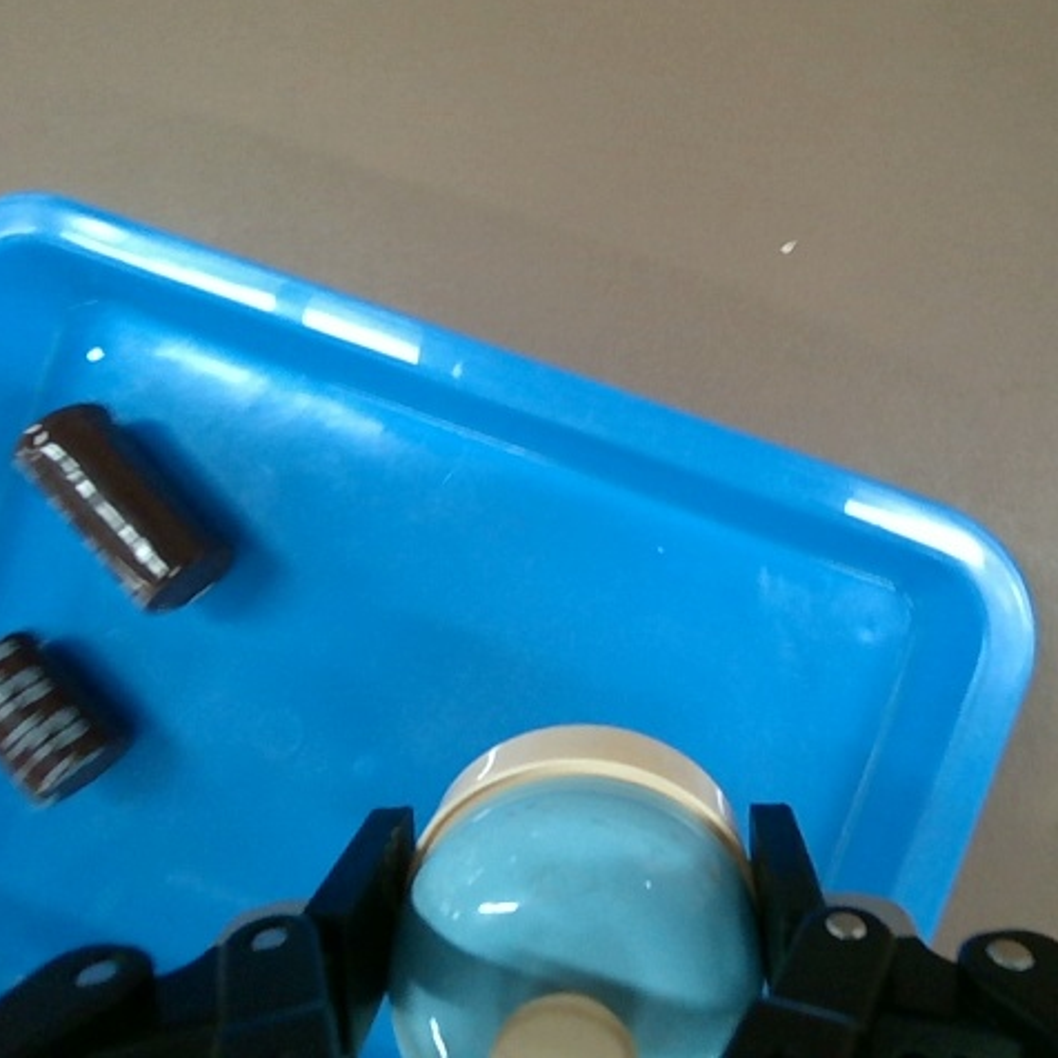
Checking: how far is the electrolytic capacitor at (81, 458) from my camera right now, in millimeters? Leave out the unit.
249
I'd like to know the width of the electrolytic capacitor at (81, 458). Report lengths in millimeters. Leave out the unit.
26
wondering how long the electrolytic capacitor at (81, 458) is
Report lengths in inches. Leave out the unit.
2.6
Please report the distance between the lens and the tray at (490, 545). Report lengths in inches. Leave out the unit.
10.3
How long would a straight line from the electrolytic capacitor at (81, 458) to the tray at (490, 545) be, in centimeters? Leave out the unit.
12.1
